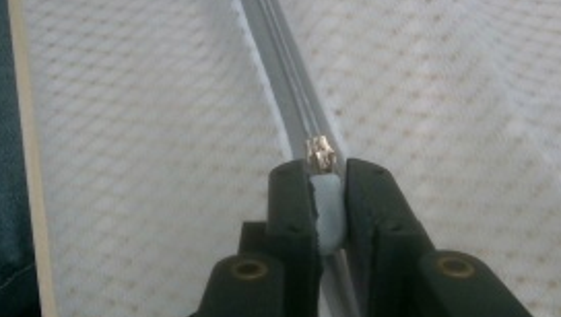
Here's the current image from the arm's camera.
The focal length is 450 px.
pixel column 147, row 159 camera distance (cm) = 15.8
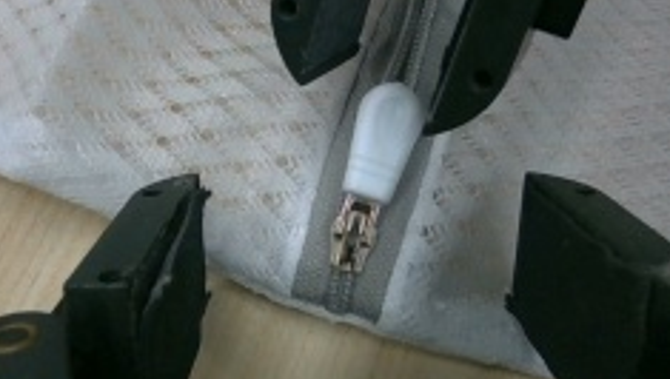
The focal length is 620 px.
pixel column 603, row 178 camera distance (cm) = 12.0
